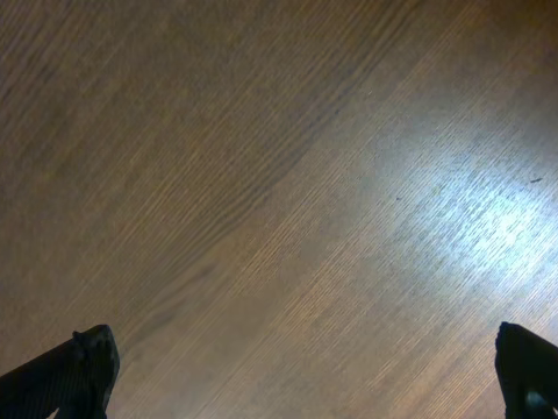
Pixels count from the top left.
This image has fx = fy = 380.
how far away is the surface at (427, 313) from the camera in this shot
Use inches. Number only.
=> 13.1
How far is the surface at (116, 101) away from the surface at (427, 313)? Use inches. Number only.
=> 12.1
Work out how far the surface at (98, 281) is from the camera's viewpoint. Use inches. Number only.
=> 11.8
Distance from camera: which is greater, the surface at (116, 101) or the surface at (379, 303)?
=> surface at (379, 303)
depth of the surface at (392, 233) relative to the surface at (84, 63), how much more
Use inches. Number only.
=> 1.9
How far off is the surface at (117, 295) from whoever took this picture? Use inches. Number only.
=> 12.0
